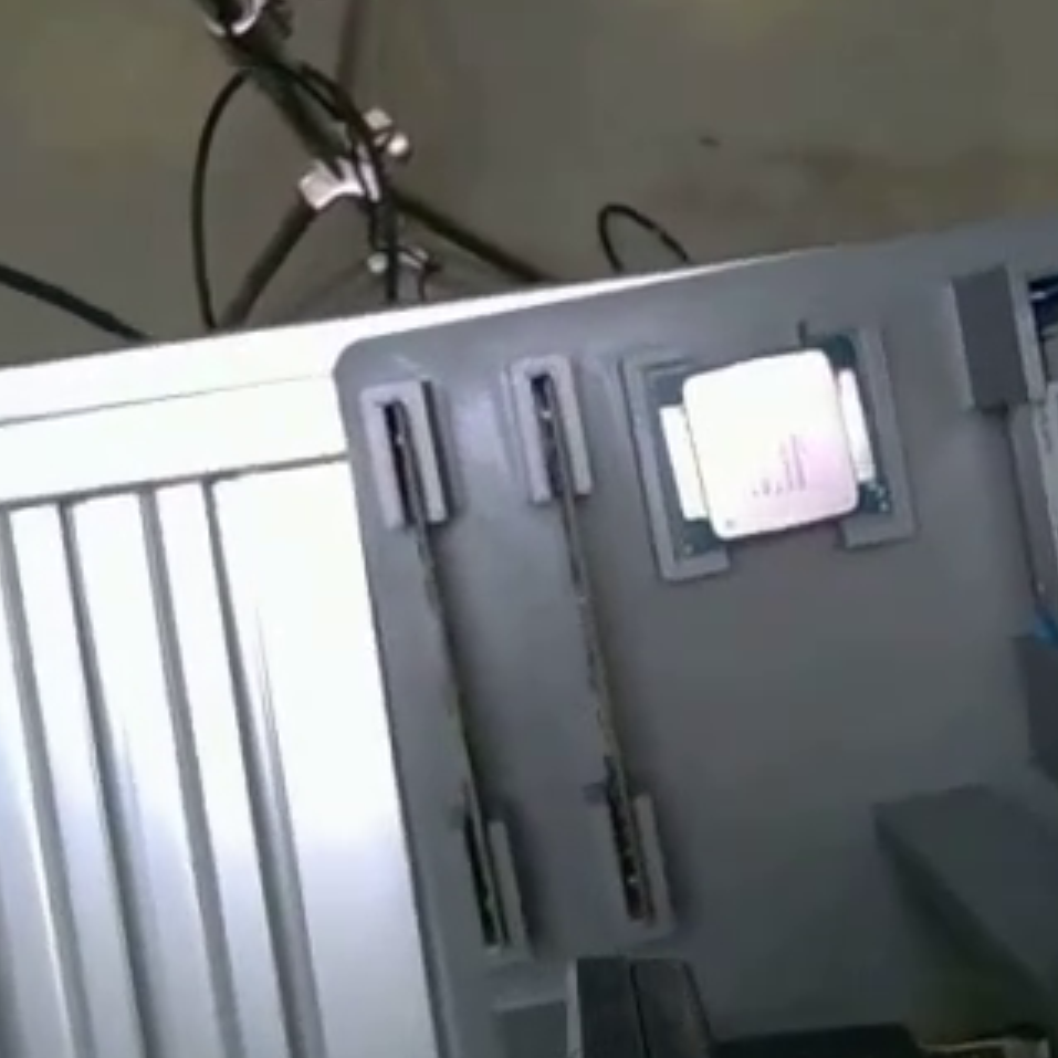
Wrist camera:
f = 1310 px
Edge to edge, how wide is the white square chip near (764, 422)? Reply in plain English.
The real-world width of the white square chip near (764, 422) is close to 0.039 m.
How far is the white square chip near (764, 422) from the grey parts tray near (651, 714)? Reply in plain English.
The Euclidean distance from the white square chip near (764, 422) to the grey parts tray near (651, 714) measures 0.080 m.
